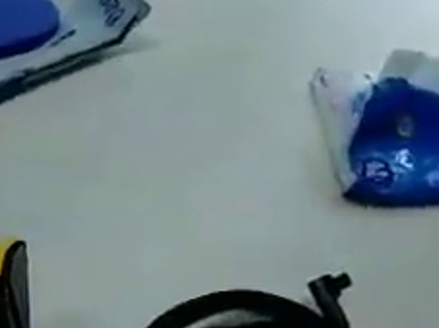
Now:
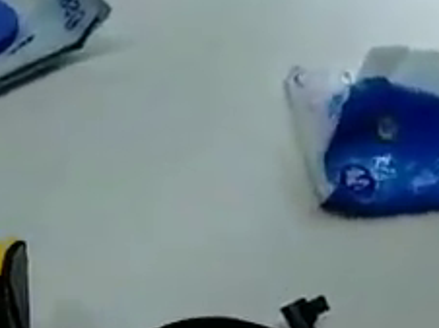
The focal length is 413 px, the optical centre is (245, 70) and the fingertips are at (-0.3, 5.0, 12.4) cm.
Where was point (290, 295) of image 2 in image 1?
[315, 272]
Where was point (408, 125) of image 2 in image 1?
[425, 124]
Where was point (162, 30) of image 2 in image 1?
[192, 32]
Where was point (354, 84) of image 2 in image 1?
[376, 83]
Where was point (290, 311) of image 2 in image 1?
[316, 285]
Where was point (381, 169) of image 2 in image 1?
[400, 163]
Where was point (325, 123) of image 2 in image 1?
[348, 119]
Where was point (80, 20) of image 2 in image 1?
[120, 17]
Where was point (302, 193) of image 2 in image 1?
[325, 183]
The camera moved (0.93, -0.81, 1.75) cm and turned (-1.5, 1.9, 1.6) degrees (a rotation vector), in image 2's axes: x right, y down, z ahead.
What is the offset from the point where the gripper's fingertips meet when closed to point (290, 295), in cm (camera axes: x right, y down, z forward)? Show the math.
In image 1: (315, 272)
Lens distortion: too large to triangulate
Depth ≈ 16.2 cm
Right of the camera ≈ 2.0 cm
Down from the camera ≈ 10.0 cm
Offset = (right, down, depth) - fingertips = (2.0, 10.0, 16.2) - (-0.3, 5.0, 12.4) = (2.3, 5.0, 3.8) cm
Between the fingers? no
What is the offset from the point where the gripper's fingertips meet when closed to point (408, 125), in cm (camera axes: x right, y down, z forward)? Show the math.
In image 1: (425, 124)
Lens distortion: large, but it mostly cancels out here
With the camera's turn undone = (425, 124) rotated by (1.5, -1.9, -1.6) degrees = (410, 108)
Disparity in y = 108 - 125 = -17 px
Pixels from centre = 108 - 70 = 38 px
Depth = (focal length * move down - pixels from centre * move ahead) / disparity = (413 * (-0.81) - 38 * 1.75) / (-17) = (-334.53 - 66.5) / (-17) = -401.03 / (-17) = 23.6 cm
Right of the camera ≈ 10.0 cm
Down from the camera ≈ 3.3 cm
Offset = (right, down, depth) - fingertips = (10.0, 3.3, 23.6) - (-0.3, 5.0, 12.4) = (10.3, -1.7, 11.2) cm
Between the fingers? no
